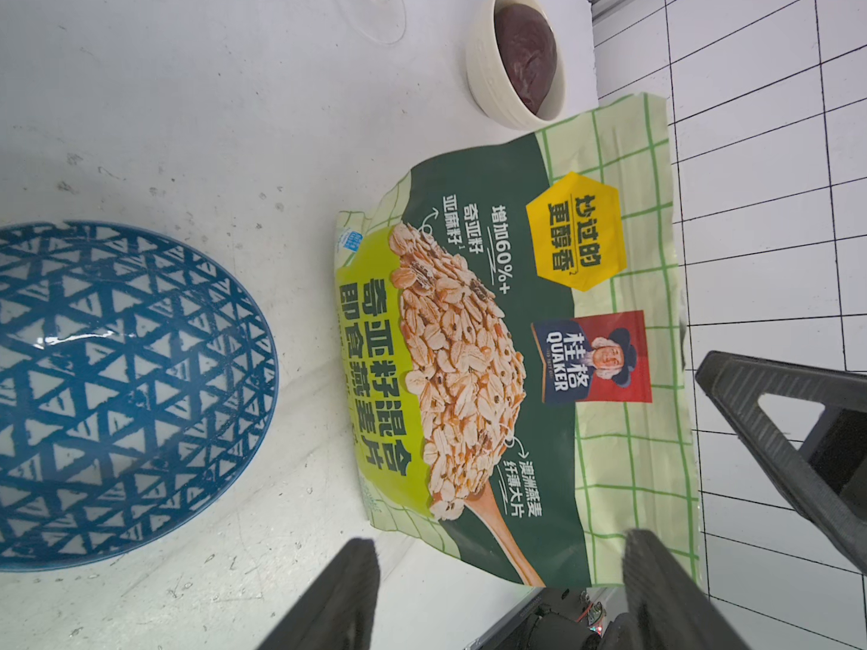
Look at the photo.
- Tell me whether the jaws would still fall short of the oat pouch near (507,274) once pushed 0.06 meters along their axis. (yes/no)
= Yes.
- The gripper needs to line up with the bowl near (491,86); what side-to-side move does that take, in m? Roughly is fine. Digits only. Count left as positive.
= -0.01
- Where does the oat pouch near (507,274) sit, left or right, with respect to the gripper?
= right
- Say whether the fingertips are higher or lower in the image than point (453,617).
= Higher.
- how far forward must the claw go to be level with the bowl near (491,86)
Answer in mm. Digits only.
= 329
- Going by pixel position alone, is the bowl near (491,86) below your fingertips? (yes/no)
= No.
